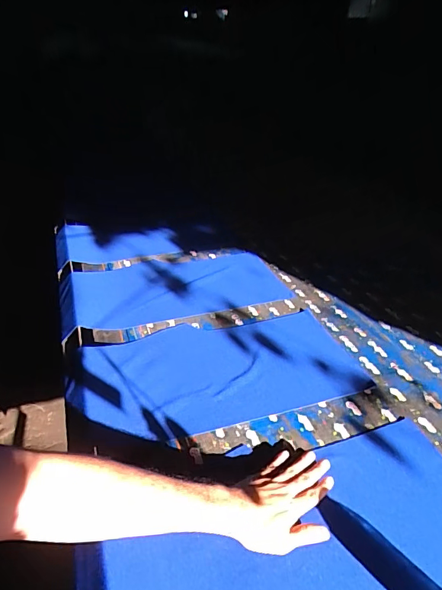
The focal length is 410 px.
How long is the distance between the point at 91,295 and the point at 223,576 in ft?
2.45

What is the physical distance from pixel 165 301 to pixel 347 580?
714 millimetres

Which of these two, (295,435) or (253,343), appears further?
(253,343)

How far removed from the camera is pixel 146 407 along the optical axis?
0.76m

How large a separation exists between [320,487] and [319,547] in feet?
0.27

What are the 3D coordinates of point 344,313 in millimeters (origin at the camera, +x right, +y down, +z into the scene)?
(316, 46, 1047)

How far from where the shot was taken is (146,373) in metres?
0.84

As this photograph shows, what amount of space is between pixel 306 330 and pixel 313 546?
50.3 cm

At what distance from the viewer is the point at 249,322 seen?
101.5 cm

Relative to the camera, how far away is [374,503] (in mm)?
608

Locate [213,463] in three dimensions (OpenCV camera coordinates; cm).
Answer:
(-1.3, 27.4, 66.5)

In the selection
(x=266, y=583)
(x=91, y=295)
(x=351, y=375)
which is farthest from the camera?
(x=91, y=295)

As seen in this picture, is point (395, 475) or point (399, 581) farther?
point (395, 475)

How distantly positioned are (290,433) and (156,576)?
1.020 ft

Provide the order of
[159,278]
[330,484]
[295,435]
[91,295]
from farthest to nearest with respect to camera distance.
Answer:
[159,278], [91,295], [295,435], [330,484]

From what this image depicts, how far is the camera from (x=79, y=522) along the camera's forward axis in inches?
17.76

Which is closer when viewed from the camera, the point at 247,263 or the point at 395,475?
the point at 395,475

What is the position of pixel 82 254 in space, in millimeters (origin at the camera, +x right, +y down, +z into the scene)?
(-455, -133, 1340)

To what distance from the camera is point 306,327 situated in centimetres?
99.0

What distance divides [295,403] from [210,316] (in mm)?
336

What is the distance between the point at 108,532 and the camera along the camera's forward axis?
1.539ft

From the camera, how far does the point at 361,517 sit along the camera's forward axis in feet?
1.95

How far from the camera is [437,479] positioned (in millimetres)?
649
